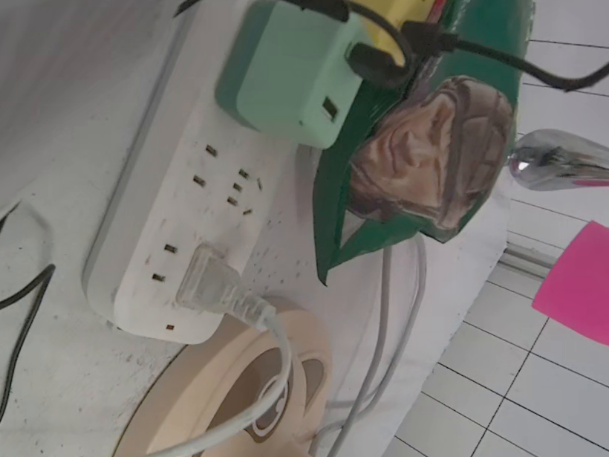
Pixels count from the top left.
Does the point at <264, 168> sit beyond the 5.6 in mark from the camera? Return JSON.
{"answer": true}
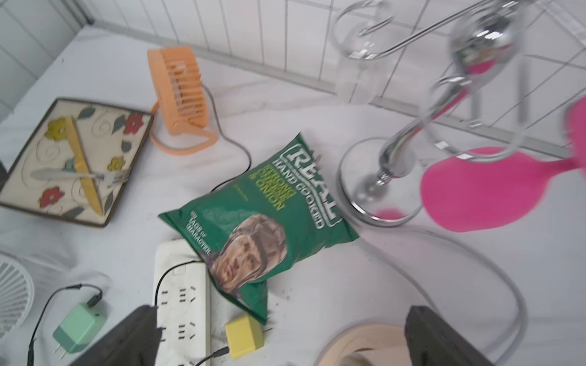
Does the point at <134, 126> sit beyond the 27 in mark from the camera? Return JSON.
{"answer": false}
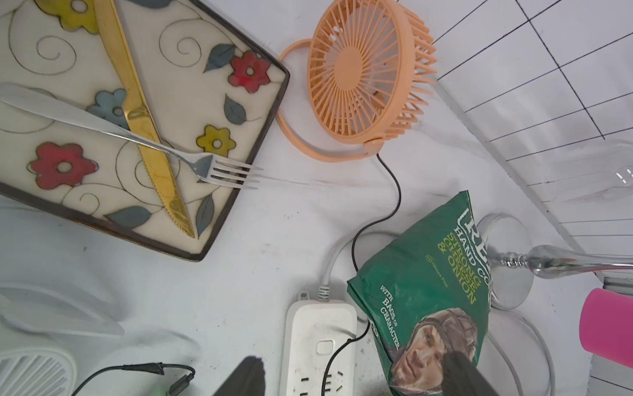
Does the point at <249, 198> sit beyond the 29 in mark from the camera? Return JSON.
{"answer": false}
